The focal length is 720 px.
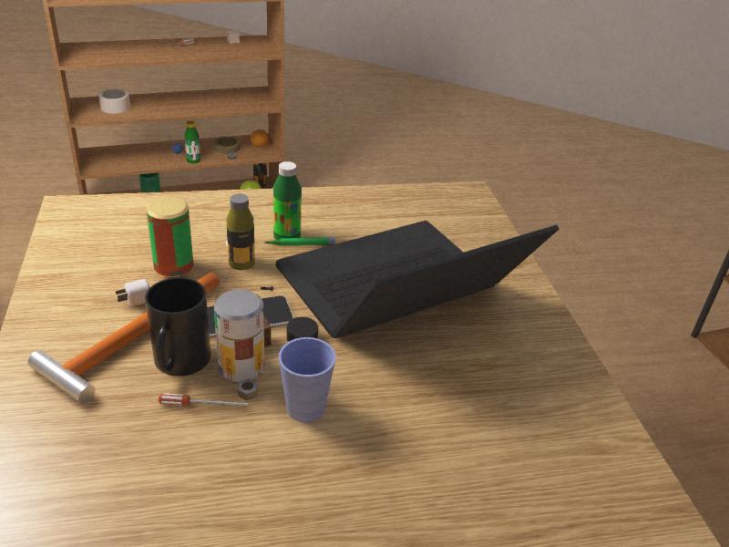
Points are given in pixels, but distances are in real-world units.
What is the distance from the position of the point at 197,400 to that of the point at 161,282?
174 mm

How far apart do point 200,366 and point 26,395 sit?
0.231 metres

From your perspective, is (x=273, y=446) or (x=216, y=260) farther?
(x=216, y=260)

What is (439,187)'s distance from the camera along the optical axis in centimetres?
151.4

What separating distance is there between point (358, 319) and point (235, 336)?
0.631 feet

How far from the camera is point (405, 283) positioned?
988mm

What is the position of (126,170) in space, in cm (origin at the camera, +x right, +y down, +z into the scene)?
(-83.8, -36.4, 252.1)

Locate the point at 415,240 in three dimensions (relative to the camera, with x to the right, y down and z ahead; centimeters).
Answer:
(9.5, -6.1, 132.2)

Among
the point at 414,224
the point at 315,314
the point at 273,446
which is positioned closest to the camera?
the point at 273,446

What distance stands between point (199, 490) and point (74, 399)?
0.237 m

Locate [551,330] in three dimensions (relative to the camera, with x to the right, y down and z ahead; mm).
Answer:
(302, 92, 1157)

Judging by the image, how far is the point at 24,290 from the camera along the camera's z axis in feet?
3.770

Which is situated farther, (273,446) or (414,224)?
(414,224)

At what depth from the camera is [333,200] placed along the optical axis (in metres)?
1.442

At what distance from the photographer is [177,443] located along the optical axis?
922 mm

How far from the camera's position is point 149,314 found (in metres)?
0.969

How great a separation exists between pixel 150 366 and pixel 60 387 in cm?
12.2

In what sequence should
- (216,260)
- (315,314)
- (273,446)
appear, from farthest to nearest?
(216,260) → (315,314) → (273,446)

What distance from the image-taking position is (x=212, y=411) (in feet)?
3.182

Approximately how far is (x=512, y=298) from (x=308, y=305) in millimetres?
348

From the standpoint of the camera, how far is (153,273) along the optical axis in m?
1.207

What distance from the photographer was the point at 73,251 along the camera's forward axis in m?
1.243
